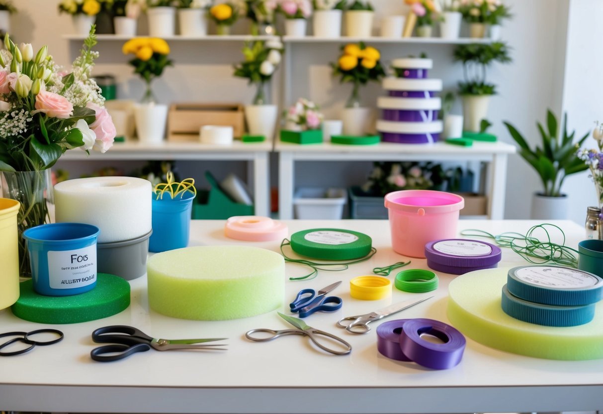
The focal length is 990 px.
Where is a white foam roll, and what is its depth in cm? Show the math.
Location: (106, 206)
Endpoints: (54, 197), (150, 212)
Size in pixels = √((150 - 54)² + (212 - 197)²) = 97 px
Actual size ≈ 16.1 cm
Distance from the camera = focal length · actual size / size in pixels = 990 · 16.1 / 97 = 164.3 cm
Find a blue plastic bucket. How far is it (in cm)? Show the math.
Location: (62, 258)
Endpoints: (58, 223), (67, 295)
Size in pixels = √((67 - 58)² + (295 - 223)²) = 73 px
Actual size ≈ 11.2 cm
Distance from the camera = focal length · actual size / size in pixels = 990 · 11.2 / 73 = 151.9 cm
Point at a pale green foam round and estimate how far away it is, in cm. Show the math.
Location: (215, 281)
Endpoints: (149, 284), (284, 280)
Size in pixels = √((284 - 149)² + (284 - 280)²) = 135 px
Actual size ≈ 20.6 cm
Distance from the camera = focal length · actual size / size in pixels = 990 · 20.6 / 135 = 151.1 cm
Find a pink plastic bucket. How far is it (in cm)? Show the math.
Location: (421, 218)
Endpoints: (391, 232), (464, 200)
Size in pixels = √((464 - 391)² + (232 - 200)²) = 80 px
Actual size ≈ 14.7 cm
Distance from the camera = focal length · actual size / size in pixels = 990 · 14.7 / 80 = 181.9 cm
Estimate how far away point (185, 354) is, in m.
1.393
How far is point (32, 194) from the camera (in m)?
1.636
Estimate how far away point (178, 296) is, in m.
1.495
